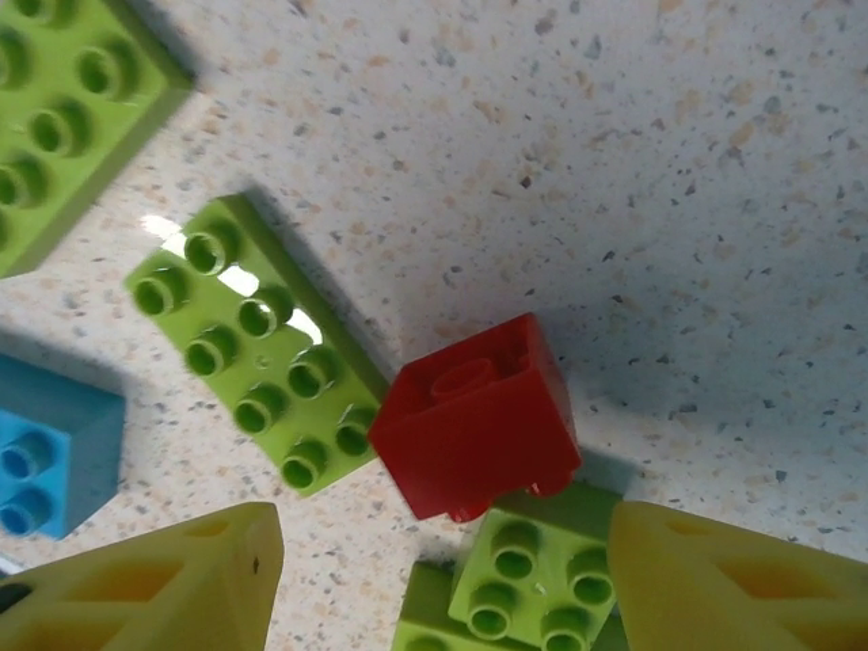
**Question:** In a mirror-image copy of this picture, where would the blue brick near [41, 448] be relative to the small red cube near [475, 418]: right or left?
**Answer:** Right

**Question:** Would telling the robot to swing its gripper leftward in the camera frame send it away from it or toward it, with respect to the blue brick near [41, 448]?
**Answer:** Toward it

